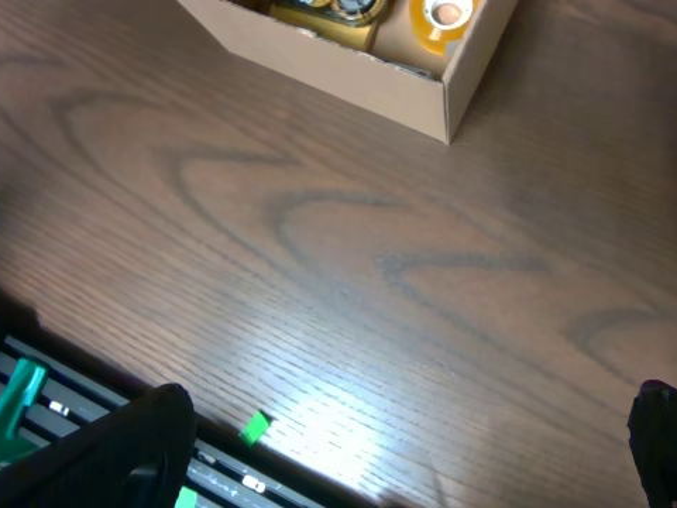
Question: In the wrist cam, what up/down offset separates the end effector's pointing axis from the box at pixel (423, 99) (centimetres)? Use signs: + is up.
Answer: 4.1

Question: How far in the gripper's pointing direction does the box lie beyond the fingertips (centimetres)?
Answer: 20.8

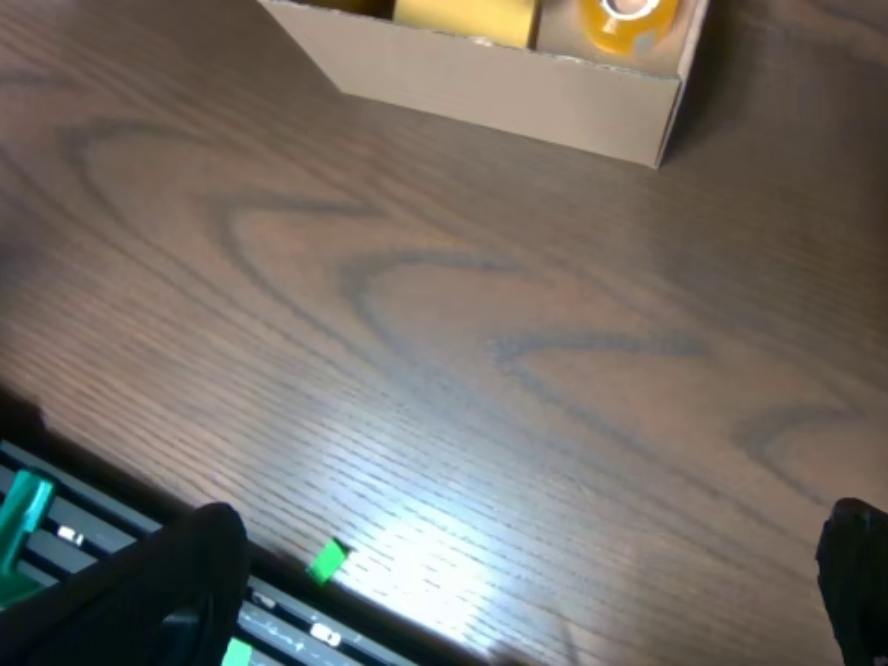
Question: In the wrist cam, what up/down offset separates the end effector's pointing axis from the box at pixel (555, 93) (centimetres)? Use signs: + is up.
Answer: 5.6

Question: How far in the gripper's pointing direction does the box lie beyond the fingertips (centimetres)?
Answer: 21.9

